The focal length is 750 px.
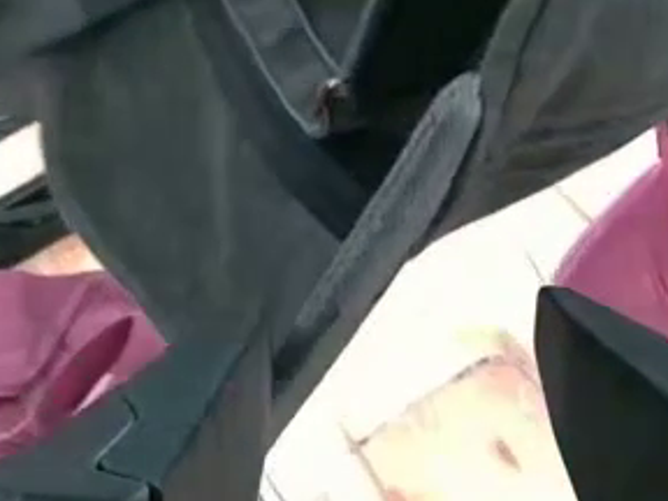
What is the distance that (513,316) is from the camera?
1.569 feet

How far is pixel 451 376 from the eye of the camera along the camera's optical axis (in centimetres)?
46.7

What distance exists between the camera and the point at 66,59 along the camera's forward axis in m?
0.203

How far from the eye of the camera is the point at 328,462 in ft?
1.503

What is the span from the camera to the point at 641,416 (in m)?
0.079

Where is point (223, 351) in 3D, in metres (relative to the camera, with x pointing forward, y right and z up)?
(0.085, -0.012, -0.011)

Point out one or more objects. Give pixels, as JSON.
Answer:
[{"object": "hat", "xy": [386, 216]}]

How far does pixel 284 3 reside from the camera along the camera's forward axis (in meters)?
0.191

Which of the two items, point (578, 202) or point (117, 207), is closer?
point (117, 207)

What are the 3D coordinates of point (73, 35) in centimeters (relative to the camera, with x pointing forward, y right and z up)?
(19.5, -6.8, 5.6)

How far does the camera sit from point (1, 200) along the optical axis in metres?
0.671

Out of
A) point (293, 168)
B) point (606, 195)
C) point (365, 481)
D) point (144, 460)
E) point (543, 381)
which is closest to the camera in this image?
point (144, 460)

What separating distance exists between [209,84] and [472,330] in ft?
1.050

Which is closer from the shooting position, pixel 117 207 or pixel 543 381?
pixel 543 381

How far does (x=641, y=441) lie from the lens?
3.11 inches

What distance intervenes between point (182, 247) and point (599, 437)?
0.150m

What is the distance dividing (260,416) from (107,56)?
0.471ft

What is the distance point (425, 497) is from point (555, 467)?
0.073 metres
